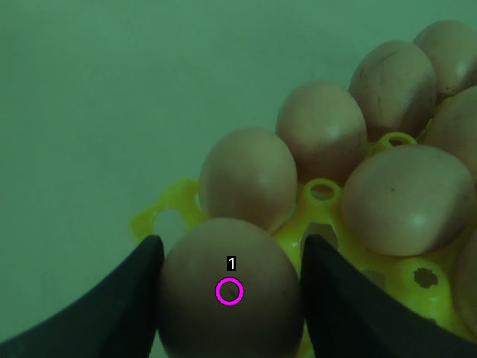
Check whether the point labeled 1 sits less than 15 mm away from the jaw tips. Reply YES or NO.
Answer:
NO
